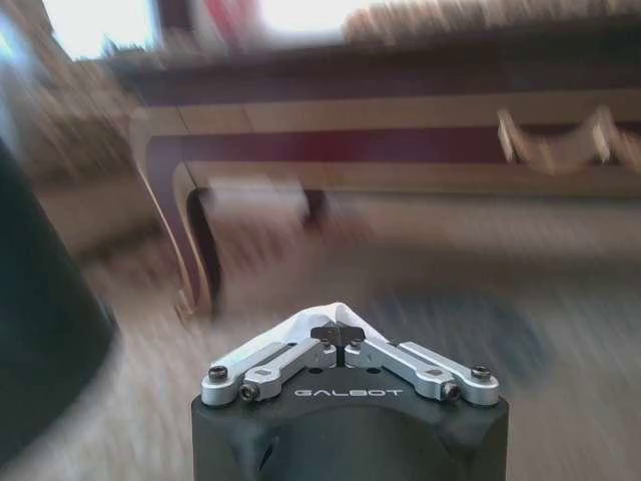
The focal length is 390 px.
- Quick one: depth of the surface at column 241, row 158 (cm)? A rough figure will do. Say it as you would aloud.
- sixty-four centimetres
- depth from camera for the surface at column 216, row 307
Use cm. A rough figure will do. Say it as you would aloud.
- seventy-six centimetres
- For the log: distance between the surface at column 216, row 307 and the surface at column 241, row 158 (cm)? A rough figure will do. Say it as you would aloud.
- twenty-nine centimetres
